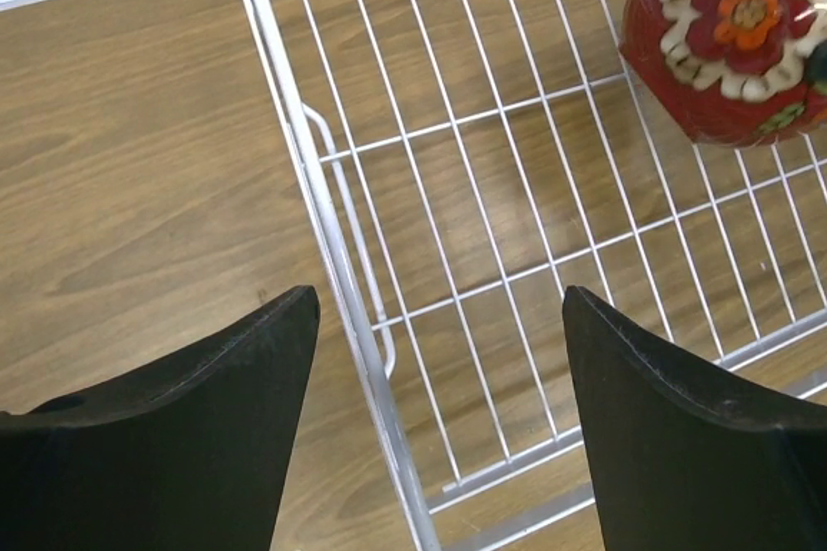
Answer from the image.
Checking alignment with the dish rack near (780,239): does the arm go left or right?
Right
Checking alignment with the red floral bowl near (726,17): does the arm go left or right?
Right
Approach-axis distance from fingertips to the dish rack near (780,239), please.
15.6 cm
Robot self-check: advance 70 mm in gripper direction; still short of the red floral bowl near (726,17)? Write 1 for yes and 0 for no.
1
